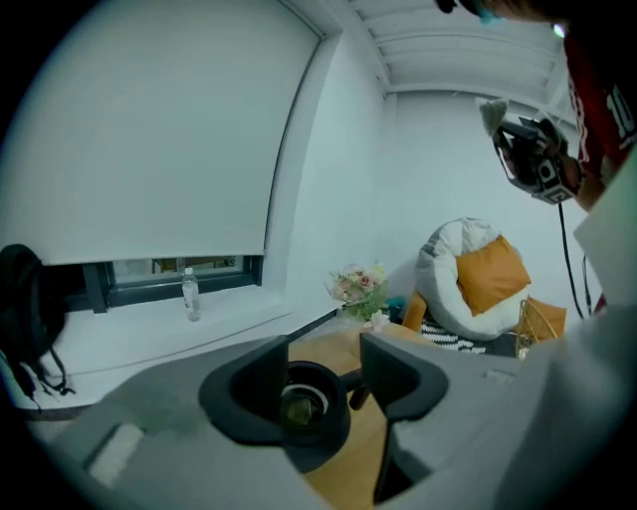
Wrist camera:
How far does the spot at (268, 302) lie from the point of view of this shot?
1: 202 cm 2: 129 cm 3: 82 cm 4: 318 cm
3
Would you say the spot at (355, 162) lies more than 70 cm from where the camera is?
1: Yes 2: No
1
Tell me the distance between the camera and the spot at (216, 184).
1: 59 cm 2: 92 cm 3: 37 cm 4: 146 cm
1
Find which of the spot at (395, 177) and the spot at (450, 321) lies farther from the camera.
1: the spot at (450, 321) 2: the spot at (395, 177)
2
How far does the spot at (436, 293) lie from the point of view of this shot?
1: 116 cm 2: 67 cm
2
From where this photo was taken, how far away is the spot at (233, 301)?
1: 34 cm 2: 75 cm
2
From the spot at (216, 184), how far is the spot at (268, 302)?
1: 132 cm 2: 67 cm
2
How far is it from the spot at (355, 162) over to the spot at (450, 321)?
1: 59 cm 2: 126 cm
2
